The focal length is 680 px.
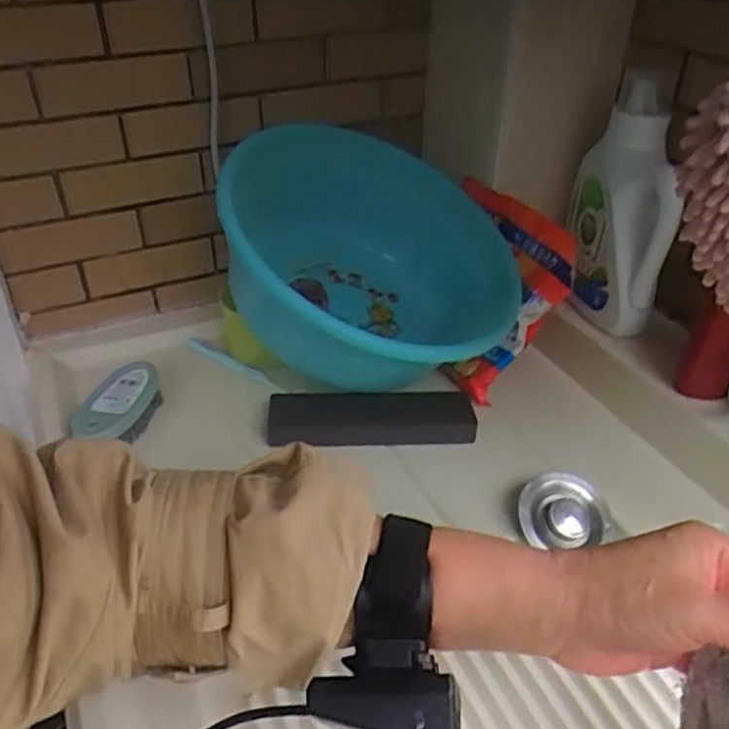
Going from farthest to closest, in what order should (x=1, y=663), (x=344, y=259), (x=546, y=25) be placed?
(x=344, y=259), (x=546, y=25), (x=1, y=663)

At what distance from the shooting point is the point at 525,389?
707 millimetres

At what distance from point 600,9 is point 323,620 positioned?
65.4 centimetres

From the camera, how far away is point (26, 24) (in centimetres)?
58.1

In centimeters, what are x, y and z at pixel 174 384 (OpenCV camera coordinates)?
(-20.9, 2.1, 74.5)

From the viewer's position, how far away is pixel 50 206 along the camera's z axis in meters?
0.718

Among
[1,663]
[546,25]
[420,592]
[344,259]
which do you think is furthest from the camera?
[344,259]

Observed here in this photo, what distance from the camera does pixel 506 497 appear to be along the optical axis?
0.602 m

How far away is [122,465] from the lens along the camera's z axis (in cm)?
32.6

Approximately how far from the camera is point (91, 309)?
77.9cm

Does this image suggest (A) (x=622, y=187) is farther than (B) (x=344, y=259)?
No

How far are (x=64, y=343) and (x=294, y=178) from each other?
320 mm

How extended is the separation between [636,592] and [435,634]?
0.093m

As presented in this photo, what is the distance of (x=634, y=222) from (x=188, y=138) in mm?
467

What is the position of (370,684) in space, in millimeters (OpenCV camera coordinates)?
(3, 148, 319)

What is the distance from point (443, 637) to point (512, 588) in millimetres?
41

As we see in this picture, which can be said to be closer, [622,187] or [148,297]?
[622,187]

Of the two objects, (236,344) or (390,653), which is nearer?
(390,653)

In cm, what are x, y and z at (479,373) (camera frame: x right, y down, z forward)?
(11.9, 0.9, 71.1)

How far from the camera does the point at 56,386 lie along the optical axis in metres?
0.763

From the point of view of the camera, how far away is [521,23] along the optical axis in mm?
636

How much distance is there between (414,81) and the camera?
82.5cm

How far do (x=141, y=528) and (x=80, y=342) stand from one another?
0.524m
